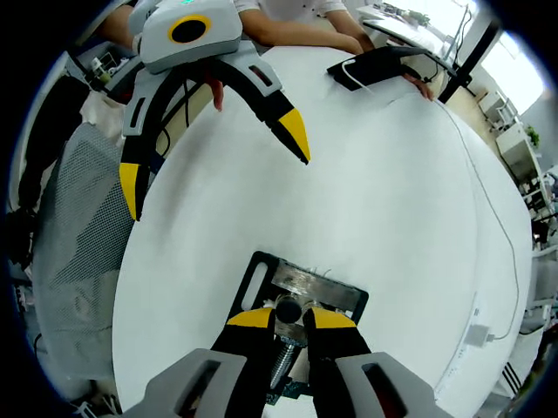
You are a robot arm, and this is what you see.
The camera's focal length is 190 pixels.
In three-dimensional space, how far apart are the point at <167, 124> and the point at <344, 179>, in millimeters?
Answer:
1463 mm
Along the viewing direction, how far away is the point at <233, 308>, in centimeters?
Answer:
17.9 cm
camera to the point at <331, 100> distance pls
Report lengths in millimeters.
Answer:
250 mm
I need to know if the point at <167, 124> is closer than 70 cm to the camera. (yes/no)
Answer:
no
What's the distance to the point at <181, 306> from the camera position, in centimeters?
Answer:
17.9 cm
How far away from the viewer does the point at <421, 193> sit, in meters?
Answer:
0.219 m
